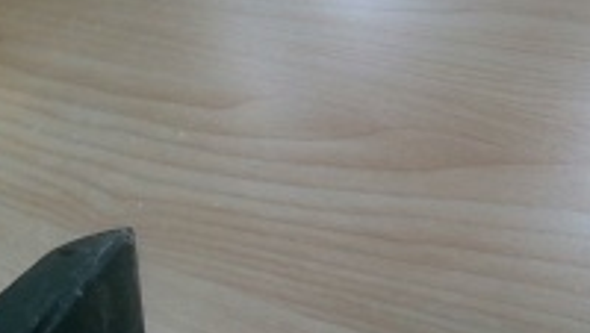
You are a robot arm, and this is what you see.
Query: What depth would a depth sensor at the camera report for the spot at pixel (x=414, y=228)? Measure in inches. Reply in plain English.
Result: Looking through the camera, the spot at pixel (x=414, y=228) is about 7 inches away.
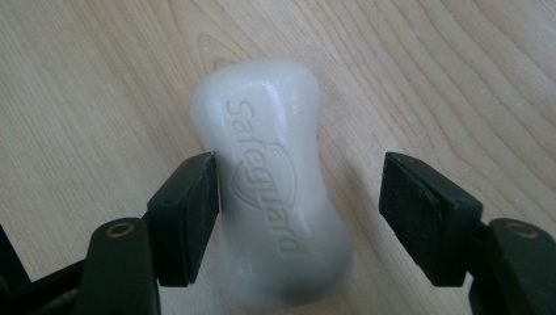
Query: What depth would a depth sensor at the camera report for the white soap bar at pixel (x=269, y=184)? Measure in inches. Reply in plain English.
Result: Looking through the camera, the white soap bar at pixel (x=269, y=184) is about 4 inches away.
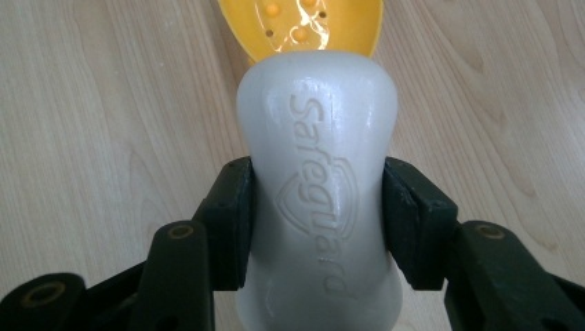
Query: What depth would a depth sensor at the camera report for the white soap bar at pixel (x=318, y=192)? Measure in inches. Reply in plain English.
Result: Looking through the camera, the white soap bar at pixel (x=318, y=192) is about 3 inches away.
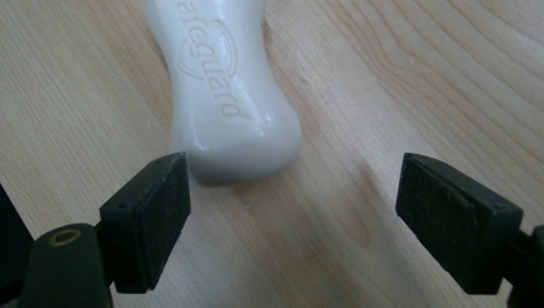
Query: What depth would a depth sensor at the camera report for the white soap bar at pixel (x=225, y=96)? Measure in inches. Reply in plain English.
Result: Looking through the camera, the white soap bar at pixel (x=225, y=96) is about 4 inches away.
